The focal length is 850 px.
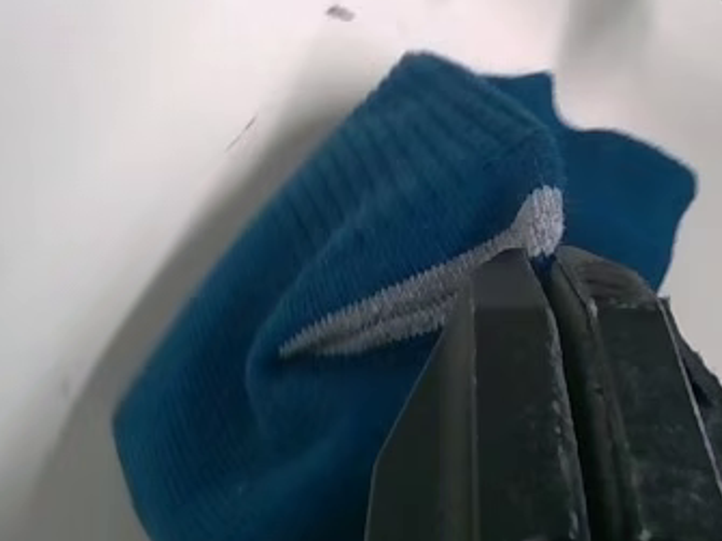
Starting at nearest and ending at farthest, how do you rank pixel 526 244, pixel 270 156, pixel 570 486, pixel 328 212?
pixel 570 486 < pixel 526 244 < pixel 328 212 < pixel 270 156

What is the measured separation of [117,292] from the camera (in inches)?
6.26

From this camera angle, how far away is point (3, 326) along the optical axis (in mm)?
148

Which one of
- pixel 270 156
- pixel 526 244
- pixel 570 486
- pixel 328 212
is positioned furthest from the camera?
pixel 270 156

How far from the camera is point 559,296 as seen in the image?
0.266 ft

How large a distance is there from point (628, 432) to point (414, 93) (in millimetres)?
88

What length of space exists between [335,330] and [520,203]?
0.096ft

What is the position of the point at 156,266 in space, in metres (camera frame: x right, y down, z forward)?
(-0.038, -0.001, 0.164)

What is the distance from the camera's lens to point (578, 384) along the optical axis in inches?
2.71

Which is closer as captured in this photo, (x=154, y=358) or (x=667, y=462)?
(x=667, y=462)

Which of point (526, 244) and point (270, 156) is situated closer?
point (526, 244)

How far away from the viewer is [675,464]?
61mm

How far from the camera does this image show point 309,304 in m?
0.116

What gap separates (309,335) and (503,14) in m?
0.158

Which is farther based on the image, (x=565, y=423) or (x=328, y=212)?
(x=328, y=212)

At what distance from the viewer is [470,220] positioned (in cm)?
11.6

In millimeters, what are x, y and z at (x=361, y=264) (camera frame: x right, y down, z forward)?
(0, -1, 113)

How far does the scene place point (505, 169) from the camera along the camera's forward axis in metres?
0.117

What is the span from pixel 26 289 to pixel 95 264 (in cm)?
1.2

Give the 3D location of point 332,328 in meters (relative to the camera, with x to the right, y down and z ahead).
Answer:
(-0.003, 0.007, 0.113)

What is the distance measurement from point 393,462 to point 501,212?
2.15 inches

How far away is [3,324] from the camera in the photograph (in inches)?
5.82
